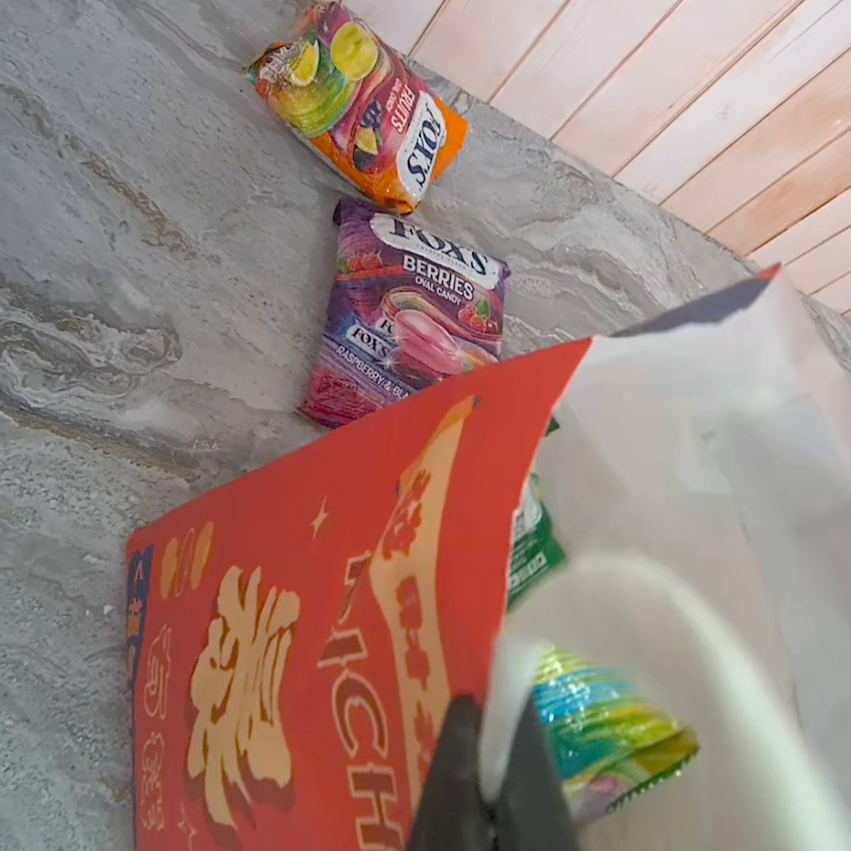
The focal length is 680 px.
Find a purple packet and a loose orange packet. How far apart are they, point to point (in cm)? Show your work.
Purple packet: at (410, 317), depth ≈ 41.1 cm
Loose orange packet: at (358, 101), depth ≈ 43.2 cm
Difference across the image ≈ 13.5 cm
Depth difference = 43.2 - 41.1 = 2.1 cm
Distance = sqrt(difference across the image^2 + depth difference^2) = sqrt(13.5^2 + 2.1^2) = 13.7 cm
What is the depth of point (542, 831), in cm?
6.8
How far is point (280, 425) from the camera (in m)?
0.375
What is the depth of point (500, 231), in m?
0.535
